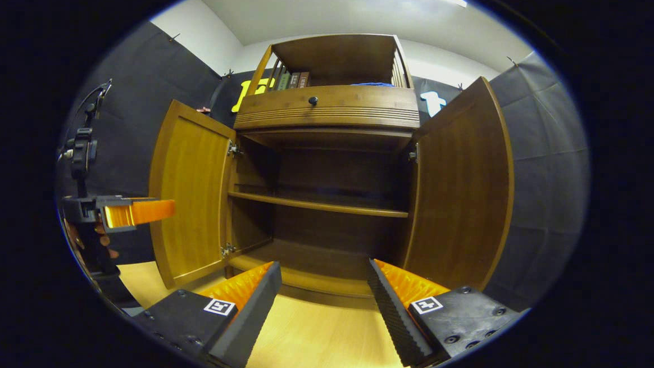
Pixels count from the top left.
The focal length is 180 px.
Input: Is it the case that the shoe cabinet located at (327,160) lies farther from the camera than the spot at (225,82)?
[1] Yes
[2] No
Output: 2
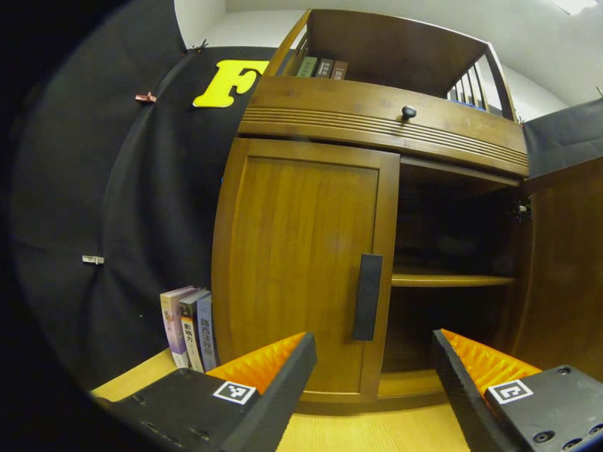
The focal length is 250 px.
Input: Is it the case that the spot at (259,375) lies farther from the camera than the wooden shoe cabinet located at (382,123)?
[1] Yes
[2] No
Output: 2
